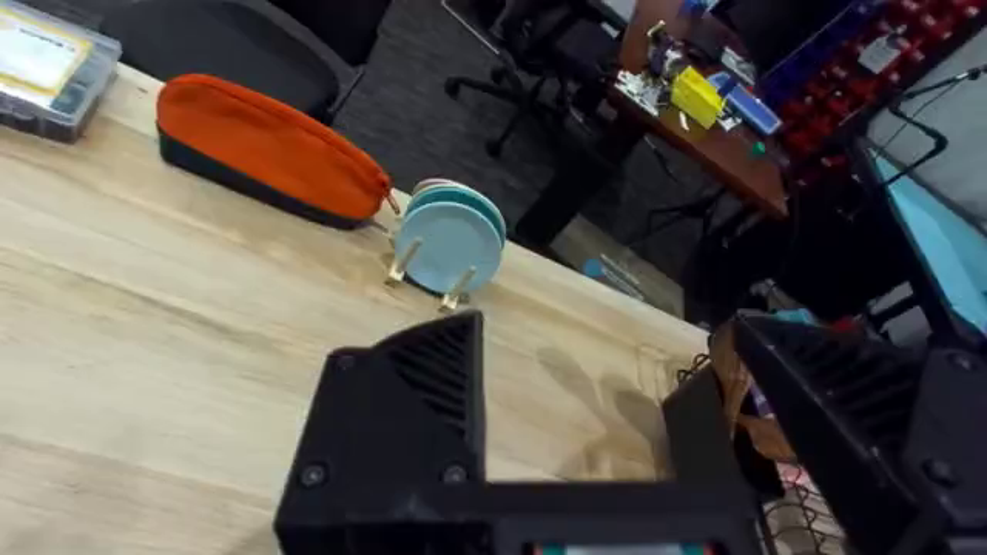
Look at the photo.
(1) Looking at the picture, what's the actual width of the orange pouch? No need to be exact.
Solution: 11 centimetres
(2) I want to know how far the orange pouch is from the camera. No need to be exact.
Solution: 57 centimetres
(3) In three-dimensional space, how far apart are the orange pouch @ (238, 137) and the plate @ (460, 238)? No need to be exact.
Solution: 25 centimetres
